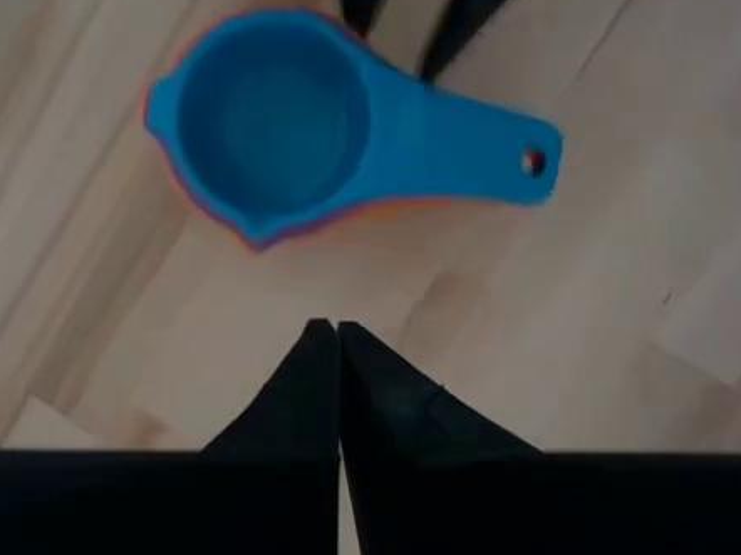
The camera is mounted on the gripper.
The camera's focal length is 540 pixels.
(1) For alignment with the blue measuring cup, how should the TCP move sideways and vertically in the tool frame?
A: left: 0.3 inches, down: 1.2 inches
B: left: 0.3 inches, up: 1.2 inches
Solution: B
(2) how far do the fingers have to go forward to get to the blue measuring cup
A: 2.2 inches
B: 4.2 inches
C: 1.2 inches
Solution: B
